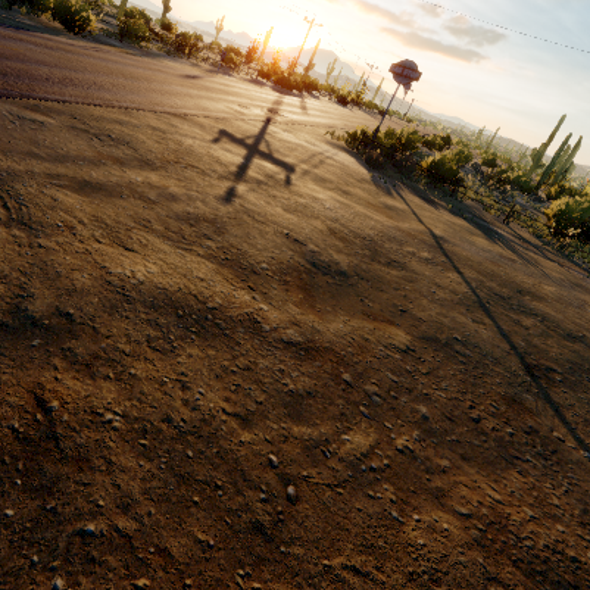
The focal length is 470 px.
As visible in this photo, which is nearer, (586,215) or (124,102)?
(124,102)

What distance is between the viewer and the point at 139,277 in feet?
16.0

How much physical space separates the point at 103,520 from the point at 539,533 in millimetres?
3732

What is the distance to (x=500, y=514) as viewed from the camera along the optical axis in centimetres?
464

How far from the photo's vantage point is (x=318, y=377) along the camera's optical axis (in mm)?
5129

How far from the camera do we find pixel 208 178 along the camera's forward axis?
8876 mm

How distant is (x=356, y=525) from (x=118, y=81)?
14.1m

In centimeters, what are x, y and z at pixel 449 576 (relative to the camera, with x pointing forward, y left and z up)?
(377, -106, -195)

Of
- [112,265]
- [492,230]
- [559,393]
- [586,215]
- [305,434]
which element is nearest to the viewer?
[305,434]

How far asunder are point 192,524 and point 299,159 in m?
13.1

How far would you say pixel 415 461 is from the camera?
4741mm

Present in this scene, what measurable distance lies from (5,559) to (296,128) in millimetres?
21571

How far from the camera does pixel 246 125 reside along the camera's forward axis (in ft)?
54.1

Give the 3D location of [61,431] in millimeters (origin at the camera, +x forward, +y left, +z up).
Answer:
(3050, 1523, -872)

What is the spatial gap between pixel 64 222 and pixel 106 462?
3094 millimetres

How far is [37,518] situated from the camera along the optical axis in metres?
2.62

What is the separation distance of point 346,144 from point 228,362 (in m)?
20.5

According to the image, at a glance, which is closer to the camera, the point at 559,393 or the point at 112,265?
the point at 112,265

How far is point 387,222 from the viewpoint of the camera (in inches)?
472

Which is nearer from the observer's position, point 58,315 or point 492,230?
point 58,315

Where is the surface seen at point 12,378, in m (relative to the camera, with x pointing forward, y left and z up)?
(3.17, 1.96, -0.57)

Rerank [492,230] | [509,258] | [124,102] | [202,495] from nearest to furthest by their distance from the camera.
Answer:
[202,495], [124,102], [509,258], [492,230]

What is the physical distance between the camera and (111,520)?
9.25 feet
